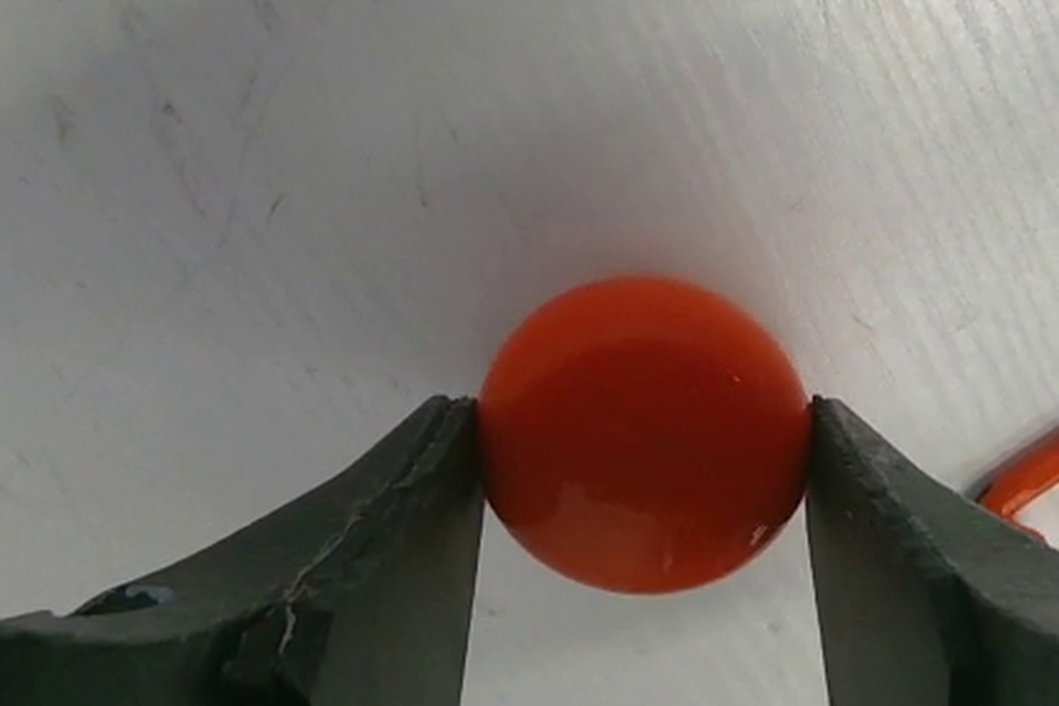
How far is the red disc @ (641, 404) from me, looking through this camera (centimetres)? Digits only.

12.8

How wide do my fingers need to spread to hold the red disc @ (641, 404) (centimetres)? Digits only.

4.5

